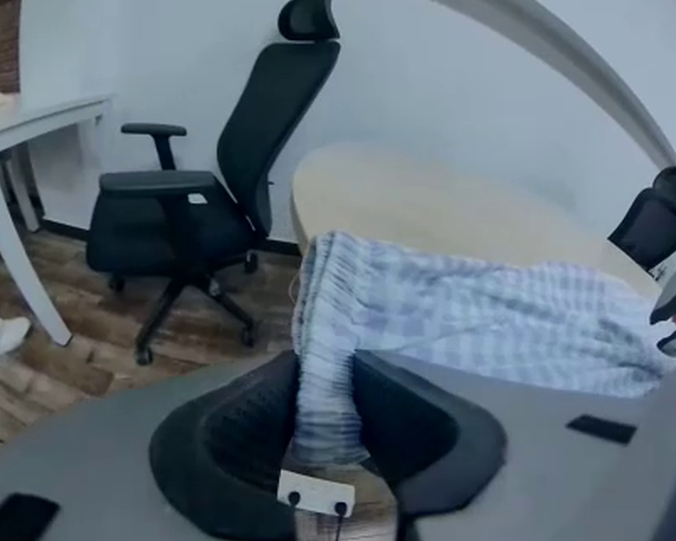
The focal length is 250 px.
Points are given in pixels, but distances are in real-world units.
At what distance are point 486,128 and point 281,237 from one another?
1139 millimetres

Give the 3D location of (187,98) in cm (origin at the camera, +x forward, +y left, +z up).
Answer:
(77.2, 60.4, 67.3)

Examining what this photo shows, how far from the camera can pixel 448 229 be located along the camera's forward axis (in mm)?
324

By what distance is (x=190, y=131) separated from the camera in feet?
2.82

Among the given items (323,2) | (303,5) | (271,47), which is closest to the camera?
(323,2)

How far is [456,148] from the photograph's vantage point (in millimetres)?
1041

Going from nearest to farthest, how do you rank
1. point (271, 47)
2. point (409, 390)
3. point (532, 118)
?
point (409, 390) < point (271, 47) < point (532, 118)

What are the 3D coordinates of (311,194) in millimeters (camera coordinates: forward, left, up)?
(302, 32, 94)

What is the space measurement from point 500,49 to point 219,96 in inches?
48.05

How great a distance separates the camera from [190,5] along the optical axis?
1.789ft

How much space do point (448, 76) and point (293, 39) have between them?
0.65 metres

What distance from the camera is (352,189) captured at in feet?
1.14

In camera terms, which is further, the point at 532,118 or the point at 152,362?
the point at 532,118

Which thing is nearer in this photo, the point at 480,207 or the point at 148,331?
the point at 480,207

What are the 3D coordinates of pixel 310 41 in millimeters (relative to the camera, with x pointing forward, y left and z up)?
(573, 76, 682)

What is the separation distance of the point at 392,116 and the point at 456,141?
0.34 m

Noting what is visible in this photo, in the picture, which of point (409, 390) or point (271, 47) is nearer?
point (409, 390)

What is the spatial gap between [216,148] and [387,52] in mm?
808

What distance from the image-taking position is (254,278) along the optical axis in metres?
1.18

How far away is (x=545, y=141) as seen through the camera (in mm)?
1036

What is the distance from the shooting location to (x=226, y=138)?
78.7 centimetres

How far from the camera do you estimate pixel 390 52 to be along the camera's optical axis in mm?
761

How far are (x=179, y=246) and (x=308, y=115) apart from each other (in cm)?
72.4
